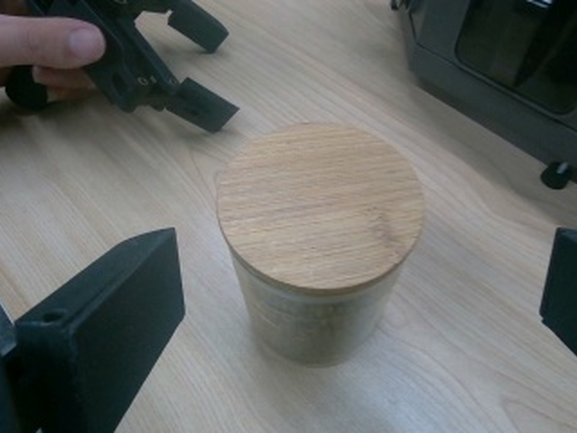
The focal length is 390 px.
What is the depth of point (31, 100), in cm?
24.2
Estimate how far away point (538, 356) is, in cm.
17.7
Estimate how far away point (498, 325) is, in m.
0.185
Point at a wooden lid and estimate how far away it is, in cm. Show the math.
Location: (321, 197)
Opposite edges: (219, 209), (422, 209)
Span in pixels = 422 − 219 = 203 px
Real span ≈ 6.0 cm
Distance = focal length × real span / span in pixels = 390 × 6.0 / 203 = 11.5 cm
